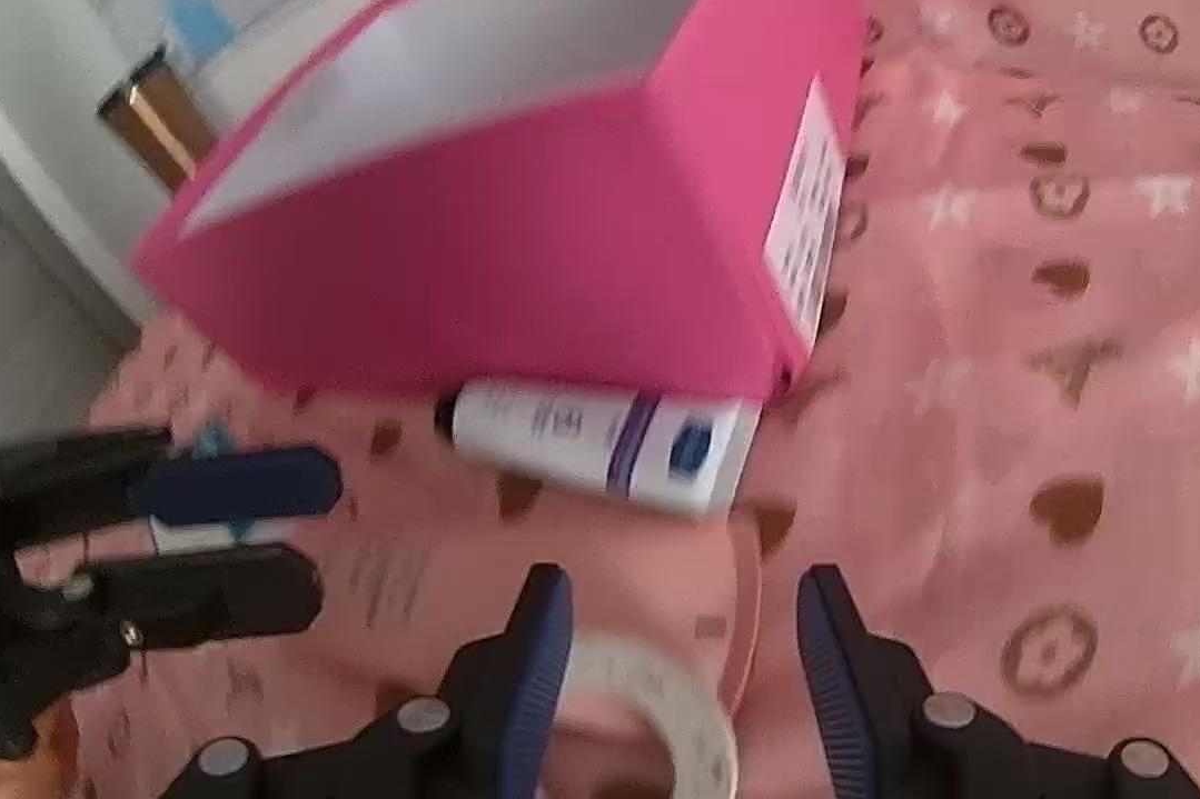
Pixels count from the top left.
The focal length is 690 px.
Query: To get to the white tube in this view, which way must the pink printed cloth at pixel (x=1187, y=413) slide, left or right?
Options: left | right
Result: left
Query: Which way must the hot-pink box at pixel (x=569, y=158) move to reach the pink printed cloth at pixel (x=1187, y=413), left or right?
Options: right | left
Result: right
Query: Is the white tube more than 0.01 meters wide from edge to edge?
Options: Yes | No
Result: Yes
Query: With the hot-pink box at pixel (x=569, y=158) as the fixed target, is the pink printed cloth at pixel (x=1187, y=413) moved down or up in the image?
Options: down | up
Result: up
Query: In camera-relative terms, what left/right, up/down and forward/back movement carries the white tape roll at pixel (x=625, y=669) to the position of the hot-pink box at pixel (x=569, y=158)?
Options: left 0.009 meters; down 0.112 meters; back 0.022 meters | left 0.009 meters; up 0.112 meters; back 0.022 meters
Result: left 0.009 meters; up 0.112 meters; back 0.022 meters
